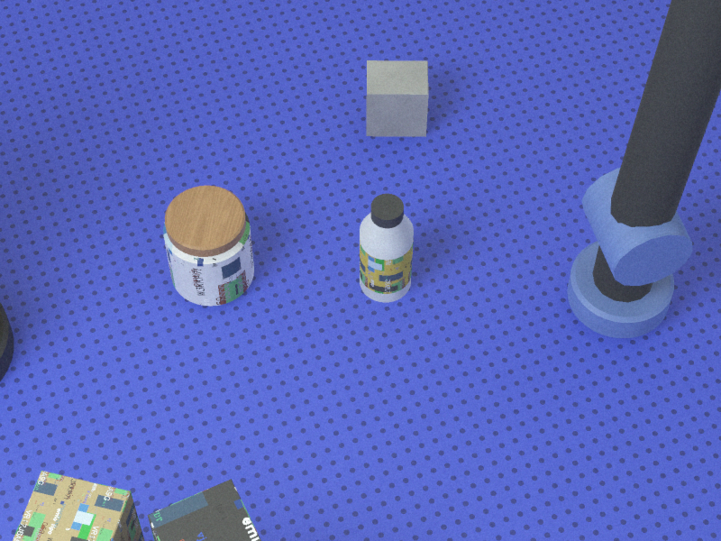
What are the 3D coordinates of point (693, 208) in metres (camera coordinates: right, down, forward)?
(0.335, -0.062, 1.493)

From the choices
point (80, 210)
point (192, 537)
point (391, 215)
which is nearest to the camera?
point (192, 537)

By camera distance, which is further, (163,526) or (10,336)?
(10,336)

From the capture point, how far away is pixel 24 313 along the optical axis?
4.662 ft

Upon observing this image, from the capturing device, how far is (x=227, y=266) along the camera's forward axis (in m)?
1.374

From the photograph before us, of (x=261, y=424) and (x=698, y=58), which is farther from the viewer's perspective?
(x=261, y=424)

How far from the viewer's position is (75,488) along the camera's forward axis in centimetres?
109.0

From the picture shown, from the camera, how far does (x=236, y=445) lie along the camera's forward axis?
1341 mm

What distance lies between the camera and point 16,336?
1.406 m

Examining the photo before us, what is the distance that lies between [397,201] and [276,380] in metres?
0.202

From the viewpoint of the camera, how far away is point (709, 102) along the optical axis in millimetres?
1166

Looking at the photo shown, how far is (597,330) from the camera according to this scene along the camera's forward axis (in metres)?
1.403

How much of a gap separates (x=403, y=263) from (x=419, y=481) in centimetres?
20.5

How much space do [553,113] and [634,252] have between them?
0.312 meters

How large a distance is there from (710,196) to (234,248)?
0.492 metres

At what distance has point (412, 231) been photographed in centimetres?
137.1

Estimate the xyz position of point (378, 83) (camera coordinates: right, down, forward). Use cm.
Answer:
(1.8, -18.8, 149.7)

